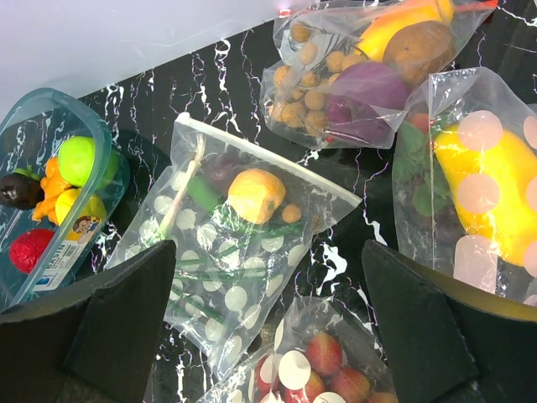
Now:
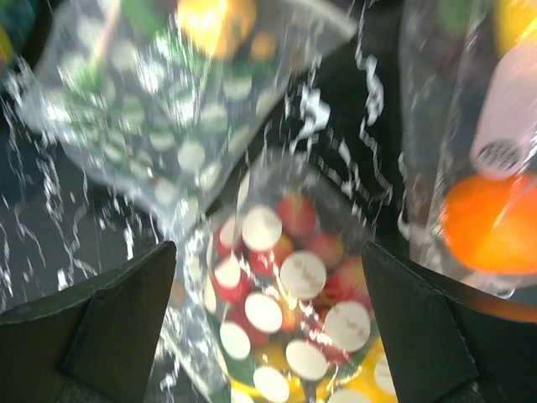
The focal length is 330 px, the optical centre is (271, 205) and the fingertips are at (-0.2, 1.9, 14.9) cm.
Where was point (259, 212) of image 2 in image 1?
[292, 354]
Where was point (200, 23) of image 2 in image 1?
[244, 201]
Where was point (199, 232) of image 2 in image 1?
[241, 367]
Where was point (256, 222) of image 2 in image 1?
[290, 363]
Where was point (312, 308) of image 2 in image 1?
out of view
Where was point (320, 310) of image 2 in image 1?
out of view
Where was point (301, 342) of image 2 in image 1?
out of view
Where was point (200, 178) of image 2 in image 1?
[243, 318]
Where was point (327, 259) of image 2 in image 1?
[355, 396]
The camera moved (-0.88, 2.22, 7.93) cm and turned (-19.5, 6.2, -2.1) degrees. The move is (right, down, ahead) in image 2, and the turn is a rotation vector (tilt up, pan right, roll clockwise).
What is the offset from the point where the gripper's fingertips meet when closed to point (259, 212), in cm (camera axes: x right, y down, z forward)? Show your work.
In image 1: (292, 354)
Lens distortion: small, but the shift is too small to rely on once the turn is undone
Estimated depth ≈ 22.4 cm
Right of the camera = (x - centre x) * depth / focal length = (259 - 271) * 22.4 / 330 = -0.8 cm
Down from the camera = (y - centre y) * depth / focal length = (212 - 205) * 22.4 / 330 = 0.5 cm
Offset = (right, down, depth) - fingertips = (-0.8, 0.5, 22.4) - (-0.2, 1.9, 14.9) = (-0.6, -1.4, 7.5) cm
Between the fingers? no
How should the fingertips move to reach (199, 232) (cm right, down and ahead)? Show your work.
In image 1: (241, 367)
Lens distortion: small, but the shift is too small to rely on once the turn is undone
Estimated depth ≈ 33.5 cm
Right of the camera = (x - centre x) * depth / focal length = (199 - 271) * 33.5 / 330 = -7.3 cm
Down from the camera = (y - centre y) * depth / focal length = (232 - 205) * 33.5 / 330 = 2.7 cm
Offset = (right, down, depth) - fingertips = (-7.3, 2.7, 33.5) - (-0.2, 1.9, 14.9) = (-7.1, 0.8, 18.6) cm
Between the fingers? no
